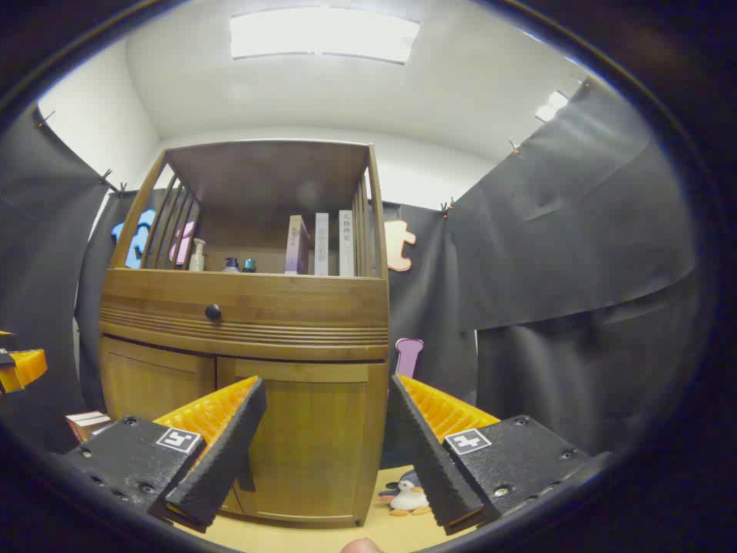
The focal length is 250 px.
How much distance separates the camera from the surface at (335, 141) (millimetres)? 617 millimetres
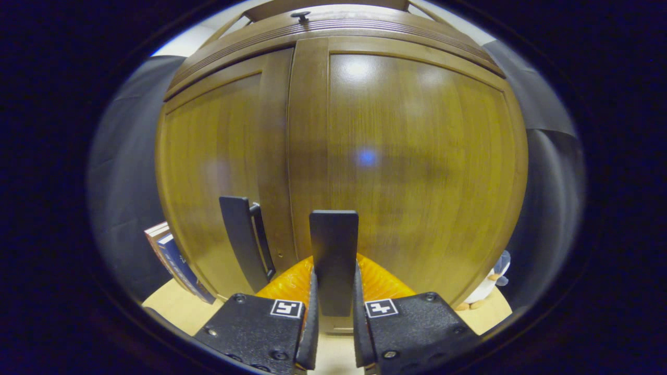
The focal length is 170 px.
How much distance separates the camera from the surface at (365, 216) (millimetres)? 154 millimetres
